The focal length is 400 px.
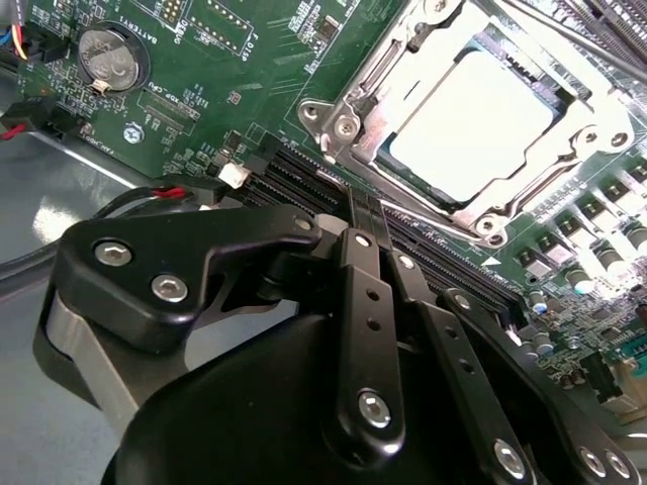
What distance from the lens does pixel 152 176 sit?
0.166 meters

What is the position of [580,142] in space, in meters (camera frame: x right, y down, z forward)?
(0.088, -0.033, 0.135)

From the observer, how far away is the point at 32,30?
0.422 ft

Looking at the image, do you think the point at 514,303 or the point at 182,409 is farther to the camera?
the point at 514,303

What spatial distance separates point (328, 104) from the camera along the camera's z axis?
0.140 meters

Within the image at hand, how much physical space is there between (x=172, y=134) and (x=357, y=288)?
103 millimetres

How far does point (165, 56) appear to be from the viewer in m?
0.136

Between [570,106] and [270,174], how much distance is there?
0.105m

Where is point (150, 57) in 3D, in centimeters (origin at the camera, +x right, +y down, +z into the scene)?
(-5.9, -6.3, 13.7)

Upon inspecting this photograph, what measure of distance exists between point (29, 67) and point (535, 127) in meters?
0.179

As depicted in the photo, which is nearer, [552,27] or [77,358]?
[77,358]

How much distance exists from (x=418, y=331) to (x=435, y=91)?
7.8cm

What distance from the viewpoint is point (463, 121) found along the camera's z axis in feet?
0.436

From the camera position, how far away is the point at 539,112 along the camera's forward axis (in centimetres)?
12.9

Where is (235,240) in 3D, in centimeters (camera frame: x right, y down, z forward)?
(-2.0, 0.0, 9.4)

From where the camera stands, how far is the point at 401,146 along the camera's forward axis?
14.0 centimetres

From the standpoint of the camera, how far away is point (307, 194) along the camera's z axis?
6.28 inches

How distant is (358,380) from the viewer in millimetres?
69

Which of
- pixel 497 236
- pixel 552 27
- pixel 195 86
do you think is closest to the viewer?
pixel 552 27

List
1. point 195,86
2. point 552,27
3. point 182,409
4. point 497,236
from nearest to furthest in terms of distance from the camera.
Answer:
point 182,409
point 552,27
point 195,86
point 497,236

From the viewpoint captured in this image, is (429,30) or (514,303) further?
(514,303)

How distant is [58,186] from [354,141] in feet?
0.354
